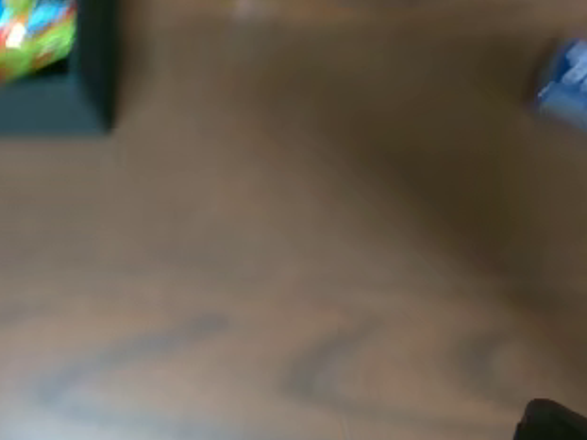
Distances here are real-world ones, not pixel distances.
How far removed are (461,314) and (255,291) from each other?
0.12 metres

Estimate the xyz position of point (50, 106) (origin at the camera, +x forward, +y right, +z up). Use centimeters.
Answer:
(29.9, -12.4, 5.8)

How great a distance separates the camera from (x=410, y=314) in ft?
1.16

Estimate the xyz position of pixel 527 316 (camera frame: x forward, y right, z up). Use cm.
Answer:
(36.0, 12.9, -5.4)

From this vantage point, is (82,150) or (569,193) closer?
(82,150)

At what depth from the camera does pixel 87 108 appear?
305mm

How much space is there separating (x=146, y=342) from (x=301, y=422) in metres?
0.10

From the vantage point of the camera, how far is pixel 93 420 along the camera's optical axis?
0.32m

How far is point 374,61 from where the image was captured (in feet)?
1.25

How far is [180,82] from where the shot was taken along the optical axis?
368 mm

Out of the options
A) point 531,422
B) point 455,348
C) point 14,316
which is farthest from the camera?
point 455,348

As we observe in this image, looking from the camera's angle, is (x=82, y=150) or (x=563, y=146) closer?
(x=82, y=150)

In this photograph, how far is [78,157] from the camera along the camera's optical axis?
352 mm

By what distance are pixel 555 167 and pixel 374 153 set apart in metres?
0.11

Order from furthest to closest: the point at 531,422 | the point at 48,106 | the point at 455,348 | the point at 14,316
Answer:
the point at 455,348 → the point at 14,316 → the point at 48,106 → the point at 531,422

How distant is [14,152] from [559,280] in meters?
0.33

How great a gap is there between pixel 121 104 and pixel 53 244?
93 millimetres

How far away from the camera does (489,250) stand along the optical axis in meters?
0.37

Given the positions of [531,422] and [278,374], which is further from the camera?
[278,374]

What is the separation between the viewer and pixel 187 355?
33.6 centimetres

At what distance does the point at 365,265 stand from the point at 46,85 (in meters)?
0.20

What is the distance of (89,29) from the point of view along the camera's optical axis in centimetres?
30.5

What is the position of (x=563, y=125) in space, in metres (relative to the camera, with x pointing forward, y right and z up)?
(0.386, 0.158, 0.056)
